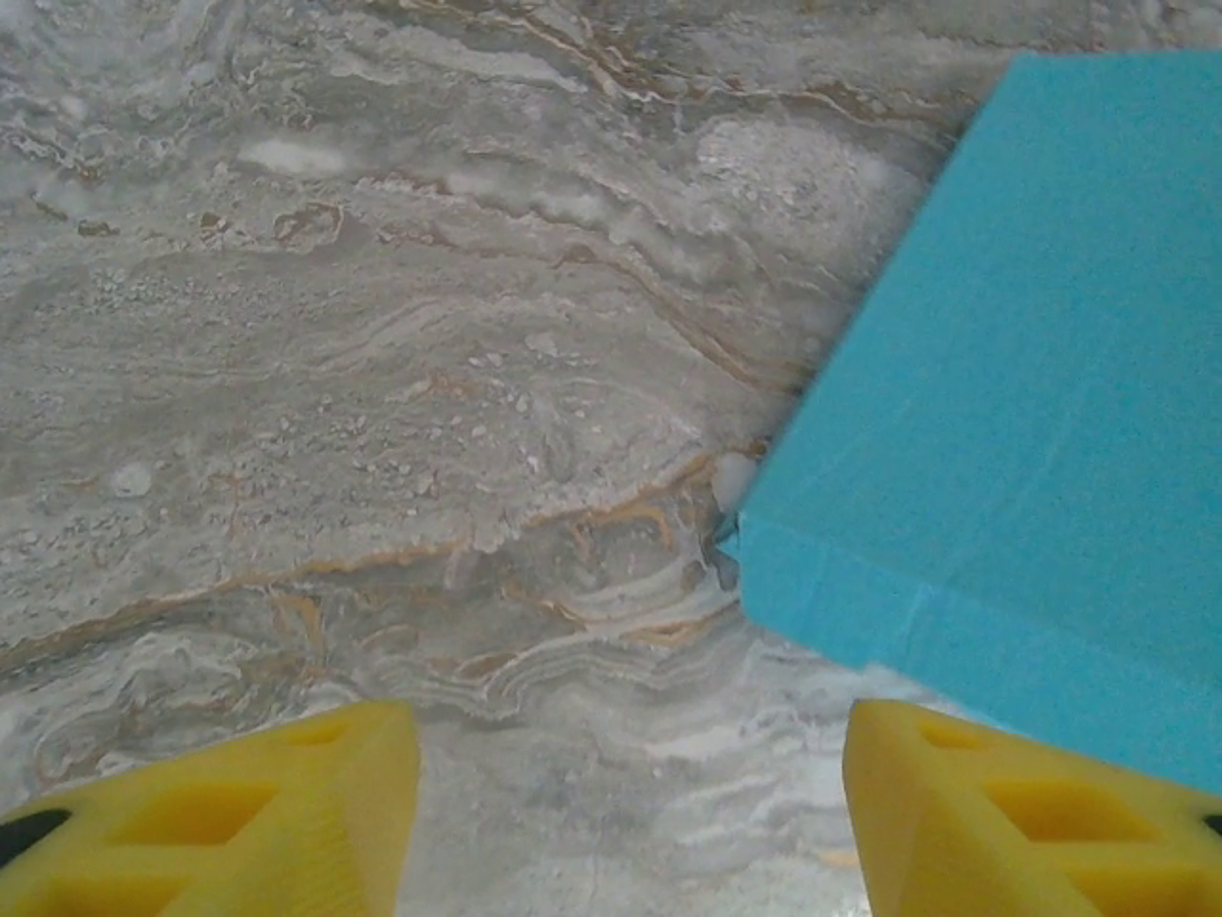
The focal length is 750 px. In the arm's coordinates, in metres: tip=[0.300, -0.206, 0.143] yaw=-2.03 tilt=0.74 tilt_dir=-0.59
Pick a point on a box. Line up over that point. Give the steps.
Box: at (1011, 383)
Spot straight below the gripper: (577, 708)
Gap right in the image: about 0.106 m
Gap up in the image: about 0.080 m
Image right, in the arm's axes = (cos(yaw), sin(yaw)) = (cos(-2.03), sin(-2.03)) = (-0.443, -0.896)
Image up, in the arm's axes = (-sin(yaw), cos(yaw)) = (0.896, -0.443)
Move = gap right * image right + gap up * image up = 0.106 * (-0.443, -0.896) + 0.080 * (0.896, -0.443) = (0.025, -0.130) m
Goal = tip + move = (0.300, -0.206) + (0.025, -0.130) = (0.325, -0.336) m
Length of the move = sqrt(0.025^2 + (-0.130)^2) = 0.132 m
Already lined up (within 0.02 m)? 0.132 >= 0.02, so no
